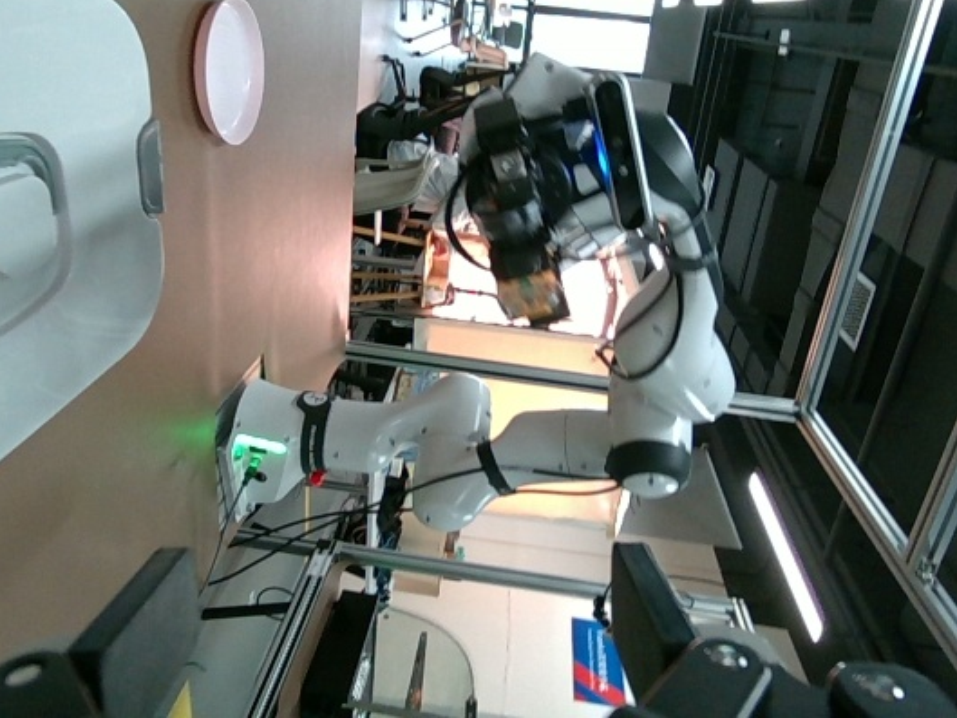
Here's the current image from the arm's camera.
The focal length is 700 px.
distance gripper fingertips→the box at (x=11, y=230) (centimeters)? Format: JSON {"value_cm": 29.0}
